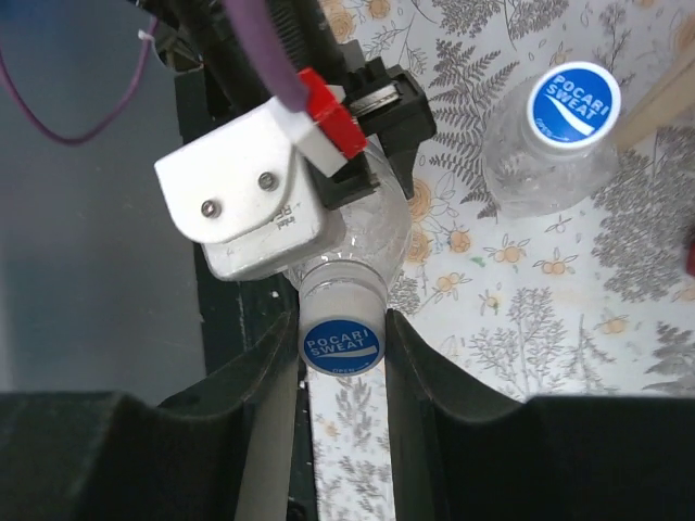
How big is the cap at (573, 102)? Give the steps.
Real span ≈ 2.9 cm
Edges: (573, 62), (573, 150)
Apparent span = 150 - 62 = 88 px
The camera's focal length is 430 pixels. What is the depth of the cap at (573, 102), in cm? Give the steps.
Distance from the camera = focal length · real span / apparent span = 430 · 2.9 / 88 = 14.2 cm
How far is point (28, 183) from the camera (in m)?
0.559
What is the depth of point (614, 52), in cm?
31.7
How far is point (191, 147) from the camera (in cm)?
12.9
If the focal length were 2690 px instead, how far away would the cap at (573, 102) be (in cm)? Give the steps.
Distance from the camera = focal length · real span / apparent span = 2690 · 2.9 / 88 = 88.6 cm
